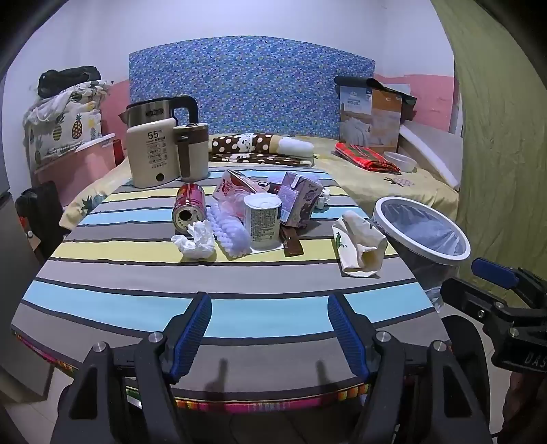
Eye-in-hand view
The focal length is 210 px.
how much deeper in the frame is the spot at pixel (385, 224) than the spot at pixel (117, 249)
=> 8.8 cm
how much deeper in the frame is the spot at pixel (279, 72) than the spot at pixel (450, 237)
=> 81.4 cm
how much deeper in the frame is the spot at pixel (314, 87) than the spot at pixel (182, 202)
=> 100.3 cm
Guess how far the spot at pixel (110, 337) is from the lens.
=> 14.4 cm
